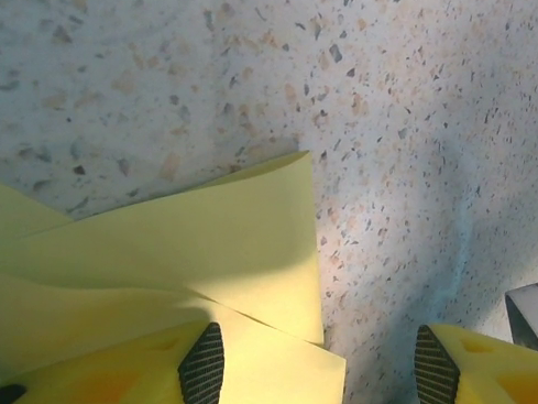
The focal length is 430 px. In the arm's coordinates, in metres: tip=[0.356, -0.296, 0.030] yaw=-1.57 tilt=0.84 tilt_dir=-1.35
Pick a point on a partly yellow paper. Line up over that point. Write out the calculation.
Partly yellow paper: pixel (284, 383)
Spot straight below the gripper: (265, 311)
Gap right in the image ≈ 0.006 m
Gap up in the image ≈ -0.026 m
Image right, in the arm's axes = (cos(yaw), sin(yaw)) = (cos(-1.57), sin(-1.57)) = (0.001, -1.000)
Image up, in the arm's axes = (-sin(yaw), cos(yaw)) = (1.000, 0.001)
Move = gap right × image right + gap up × image up = 0.006 × (0.001, -1.000) + (-0.026) × (1.000, 0.001) = (-0.026, -0.006) m
Target = tip + move = (0.356, -0.296) + (-0.026, -0.006) = (0.330, -0.302) m
Length of the move = √((-0.026)² + (-0.006)²) = 0.027 m
Lined up already (within 0.02 m)? 0.027 ≥ 0.02, so no
